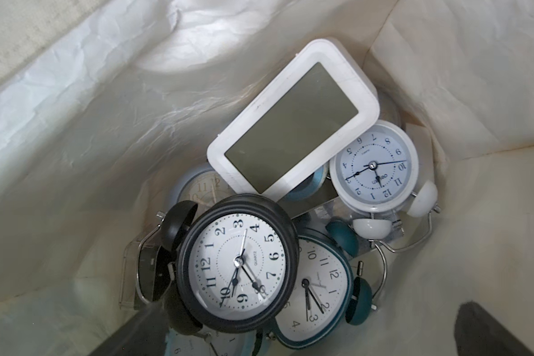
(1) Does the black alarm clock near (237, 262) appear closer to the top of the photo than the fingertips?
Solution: yes
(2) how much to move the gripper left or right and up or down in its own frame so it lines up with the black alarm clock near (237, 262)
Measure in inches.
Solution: 2.2 in left / 3.0 in down
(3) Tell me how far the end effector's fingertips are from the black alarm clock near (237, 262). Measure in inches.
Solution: about 5.3 in
